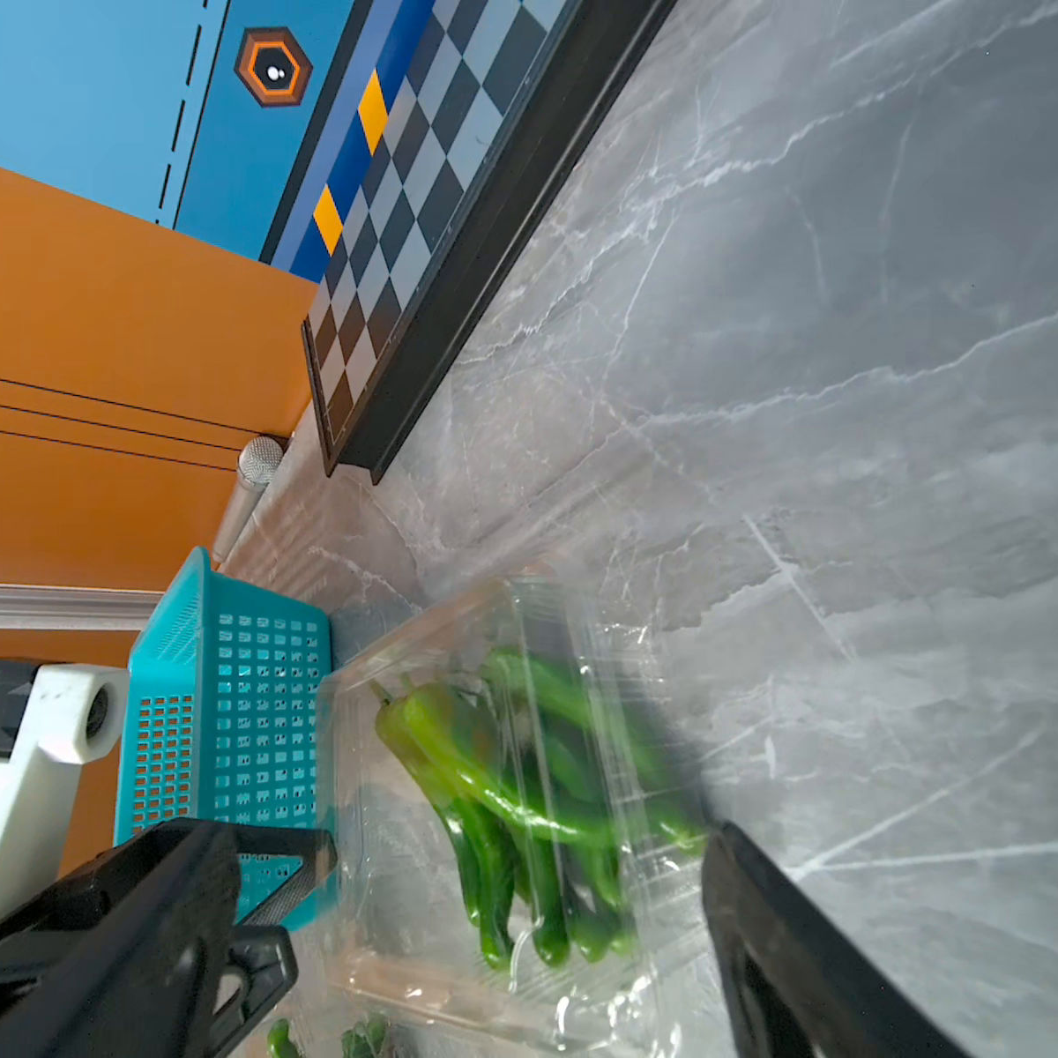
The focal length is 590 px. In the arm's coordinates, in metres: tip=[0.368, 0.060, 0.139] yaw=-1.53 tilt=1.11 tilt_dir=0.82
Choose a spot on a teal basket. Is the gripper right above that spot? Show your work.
Teal basket: at (232, 648)
Where the gripper would land: (847, 776)
Gap right in the image ≈ -0.344 m
Gap up in the image ≈ 0.036 m
Image right, in the arm's axes = (cos(yaw), sin(yaw)) = (cos(-1.53), sin(-1.53)) = (0.041, -0.999)
Image up, in the arm's axes = (-sin(yaw), cos(yaw)) = (0.999, 0.041)
Move = gap right × image right + gap up × image up = -0.344 × (0.041, -0.999) + 0.036 × (0.999, 0.041) = (0.022, 0.345) m
New position = tip + move = (0.368, 0.060) + (0.022, 0.345) = (0.390, 0.405) m
Distance to move = √(0.022² + 0.345²) = 0.346 m
Lined up (within 0.02 m)? 0.346 ≥ 0.02, so no
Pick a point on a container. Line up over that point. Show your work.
Container: at (573, 743)
Where the gripper would land: (847, 776)
Gap right in the image ≈ -0.086 m
Gap up in the image ≈ 0.001 m
Image right, in the arm's axes = (cos(yaw), sin(yaw)) = (cos(-1.53), sin(-1.53)) = (0.041, -0.999)
Image up, in the arm's axes = (-sin(yaw), cos(yaw)) = (0.999, 0.041)
Move = gap right × image right + gap up × image up = -0.086 × (0.041, -0.999) + 0.001 × (0.999, 0.041) = (-0.003, 0.086) m
New position = tip + move = (0.368, 0.060) + (-0.003, 0.086) = (0.365, 0.146) m
Distance to move = √((-0.003)² + 0.086²) = 0.086 m
Lined up before the move (within 0.02 m)? 0.086 ≥ 0.02, so no
